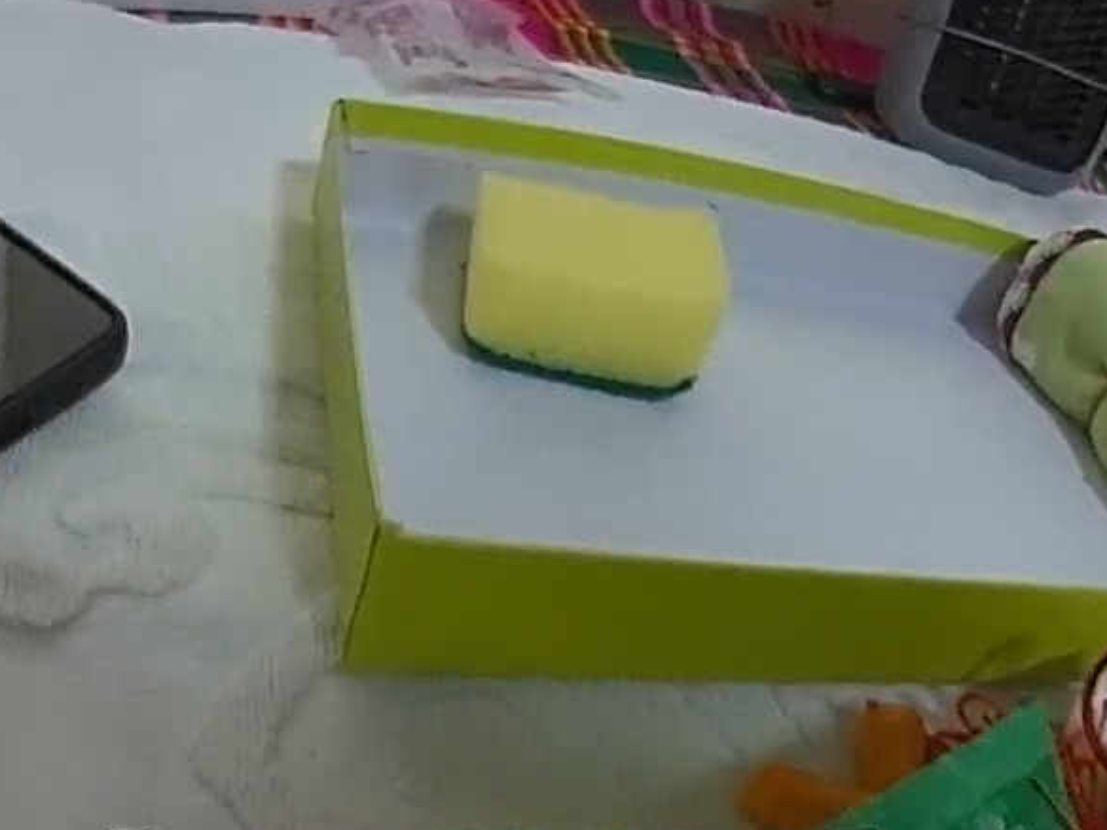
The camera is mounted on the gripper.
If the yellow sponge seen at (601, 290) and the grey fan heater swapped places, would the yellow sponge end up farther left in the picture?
no
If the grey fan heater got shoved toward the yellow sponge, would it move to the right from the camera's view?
no
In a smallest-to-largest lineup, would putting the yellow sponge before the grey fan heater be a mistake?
no
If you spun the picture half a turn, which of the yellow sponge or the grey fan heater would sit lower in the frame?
the grey fan heater
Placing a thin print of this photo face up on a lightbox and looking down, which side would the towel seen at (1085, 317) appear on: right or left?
right
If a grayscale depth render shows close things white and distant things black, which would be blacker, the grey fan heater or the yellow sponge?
the grey fan heater
